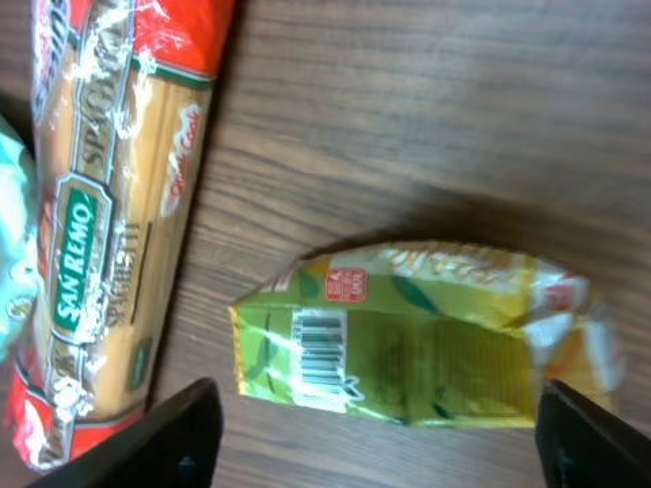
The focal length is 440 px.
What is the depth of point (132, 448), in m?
0.06
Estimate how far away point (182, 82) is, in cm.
16.5
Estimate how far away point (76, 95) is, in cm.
16.4
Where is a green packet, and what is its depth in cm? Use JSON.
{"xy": [415, 334], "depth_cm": 15.2}
